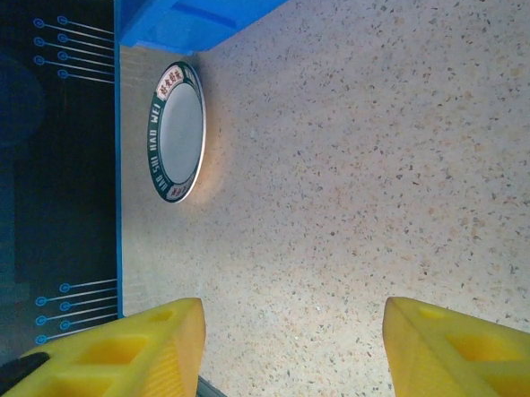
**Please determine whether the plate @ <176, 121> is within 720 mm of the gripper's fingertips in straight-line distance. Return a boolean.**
True

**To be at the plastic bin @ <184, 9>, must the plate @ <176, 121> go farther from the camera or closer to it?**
closer

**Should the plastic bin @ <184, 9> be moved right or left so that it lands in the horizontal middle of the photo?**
right

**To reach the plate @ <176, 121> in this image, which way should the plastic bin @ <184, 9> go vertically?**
down

